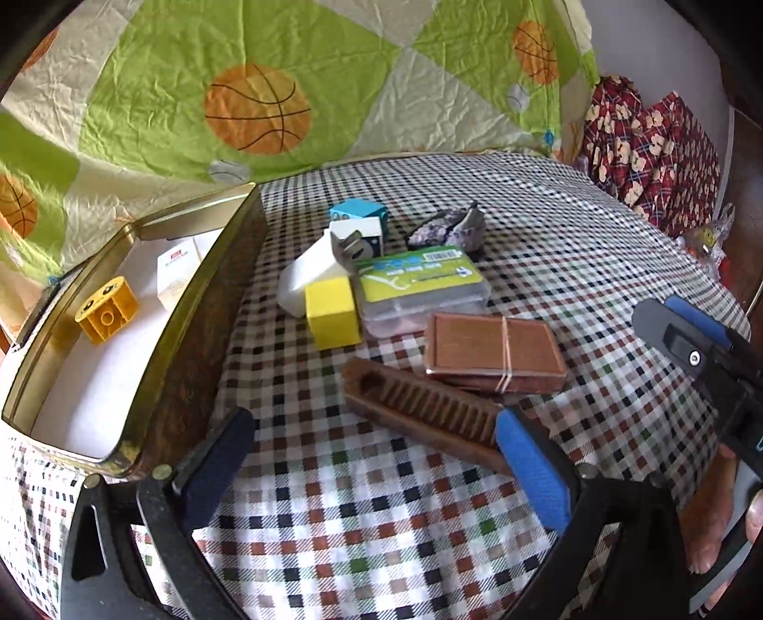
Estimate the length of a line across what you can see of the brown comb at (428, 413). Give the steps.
True size ≈ 2.8 cm
Edge pixels: (418, 442), (440, 382)
Apparent size = √((440 − 418)² + (442 − 382)²) = 64 px
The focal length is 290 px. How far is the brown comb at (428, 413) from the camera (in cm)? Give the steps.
Distance from the camera = focal length × true size / apparent size = 290 × 2.8 / 64 = 12.7 cm
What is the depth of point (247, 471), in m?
0.113
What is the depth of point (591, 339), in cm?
15.2
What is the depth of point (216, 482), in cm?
7.3
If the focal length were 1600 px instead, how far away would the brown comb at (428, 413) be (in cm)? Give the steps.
Distance from the camera = focal length × true size / apparent size = 1600 × 2.8 / 64 = 70.0 cm
